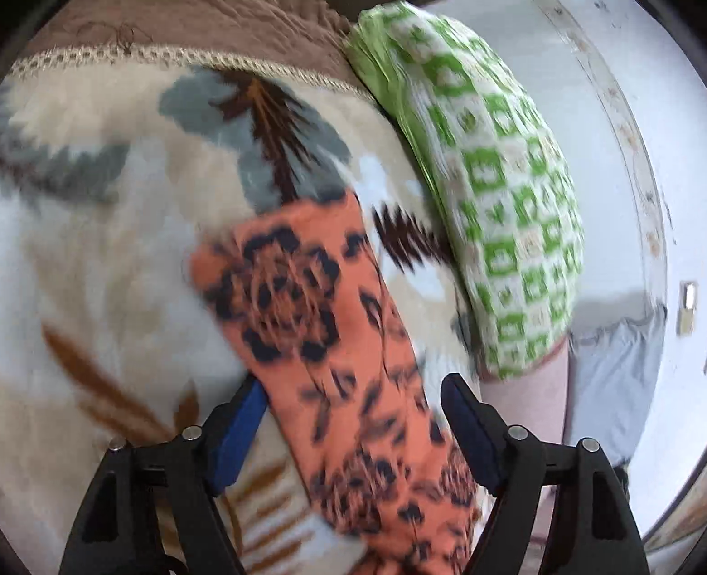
Give the depth of the spot at [391, 303] relative to the camera. Answer: About 21.6 centimetres
Given the spot at [166, 143] and the spot at [275, 426], return the one closer to the camera. Answer: The spot at [166, 143]
What depth does the camera see the spot at [222, 143] at? Answer: About 11.9 centimetres
